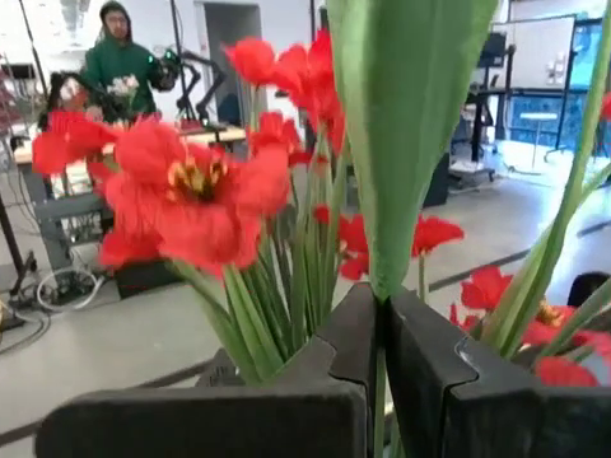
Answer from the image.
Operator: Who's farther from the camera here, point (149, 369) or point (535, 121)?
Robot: point (535, 121)
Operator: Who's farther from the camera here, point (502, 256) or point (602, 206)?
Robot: point (602, 206)
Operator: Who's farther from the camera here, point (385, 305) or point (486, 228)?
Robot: point (486, 228)
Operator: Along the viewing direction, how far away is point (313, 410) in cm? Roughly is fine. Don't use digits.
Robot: four centimetres
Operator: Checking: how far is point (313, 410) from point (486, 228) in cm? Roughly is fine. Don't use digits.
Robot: three hundred fifty-six centimetres
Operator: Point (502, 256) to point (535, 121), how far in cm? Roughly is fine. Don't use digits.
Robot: two hundred eighty-four centimetres
